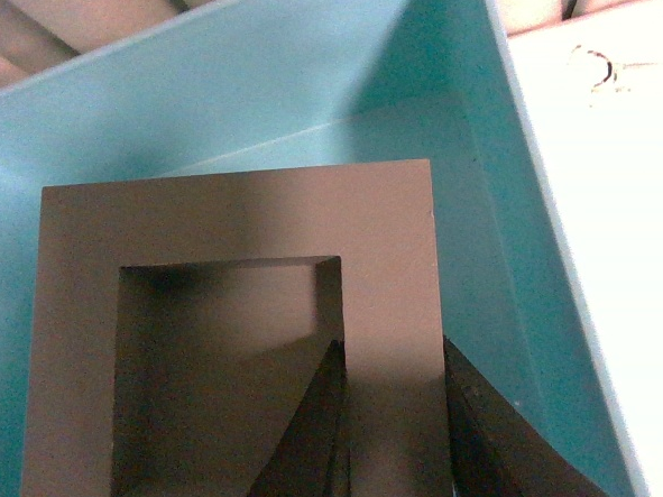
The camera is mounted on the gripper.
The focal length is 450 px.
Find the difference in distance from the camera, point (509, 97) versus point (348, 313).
6 cm

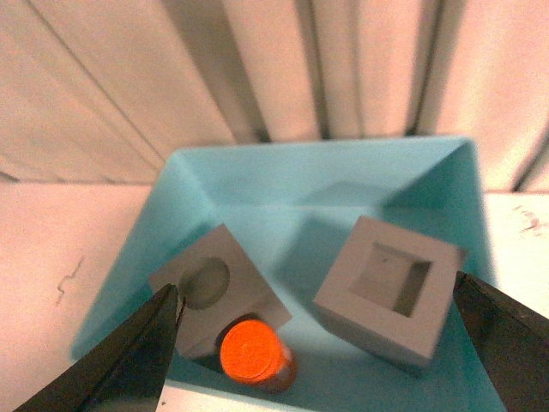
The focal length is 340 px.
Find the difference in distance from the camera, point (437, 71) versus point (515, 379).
18 cm

